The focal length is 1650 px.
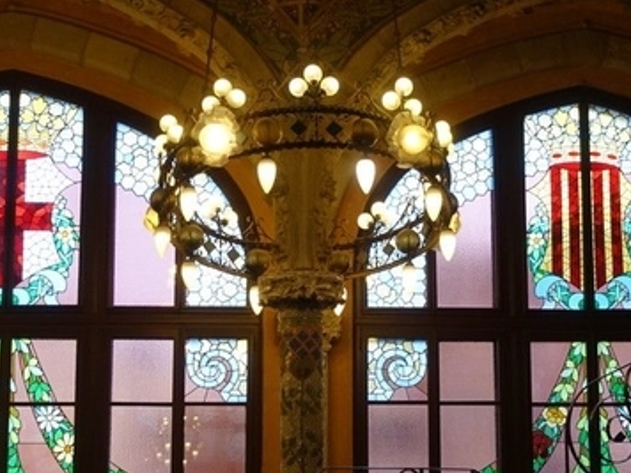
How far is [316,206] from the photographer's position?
12.2 meters

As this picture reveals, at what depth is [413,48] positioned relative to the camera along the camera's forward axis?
40.9 ft

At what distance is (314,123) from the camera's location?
29.7ft

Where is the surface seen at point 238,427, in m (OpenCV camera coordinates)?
(-0.65, 1.63, 14.04)

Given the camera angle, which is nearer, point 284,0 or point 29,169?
point 284,0

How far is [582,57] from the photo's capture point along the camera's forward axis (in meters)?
14.5

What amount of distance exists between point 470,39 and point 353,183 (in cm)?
163

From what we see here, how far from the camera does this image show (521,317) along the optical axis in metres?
14.3

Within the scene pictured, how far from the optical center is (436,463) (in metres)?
13.9

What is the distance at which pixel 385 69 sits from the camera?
12.3 m

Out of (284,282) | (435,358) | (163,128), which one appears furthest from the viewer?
(435,358)

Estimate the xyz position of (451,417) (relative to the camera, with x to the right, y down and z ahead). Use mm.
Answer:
(1165, 1554, 14131)

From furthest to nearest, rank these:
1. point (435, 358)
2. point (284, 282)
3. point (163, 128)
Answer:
1. point (435, 358)
2. point (284, 282)
3. point (163, 128)

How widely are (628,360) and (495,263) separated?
144 cm

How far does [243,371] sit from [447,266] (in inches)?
78.8

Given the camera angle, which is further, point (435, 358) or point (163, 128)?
point (435, 358)

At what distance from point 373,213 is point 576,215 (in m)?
4.78

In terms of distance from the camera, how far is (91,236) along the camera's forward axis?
14.5m

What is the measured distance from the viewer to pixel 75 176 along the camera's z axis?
1463 centimetres

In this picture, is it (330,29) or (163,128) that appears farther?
(330,29)

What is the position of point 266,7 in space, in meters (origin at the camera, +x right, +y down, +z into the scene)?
(-0.36, -1.71, 12.44)

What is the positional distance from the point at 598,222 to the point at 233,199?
3243mm

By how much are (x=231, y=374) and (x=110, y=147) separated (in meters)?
2.29
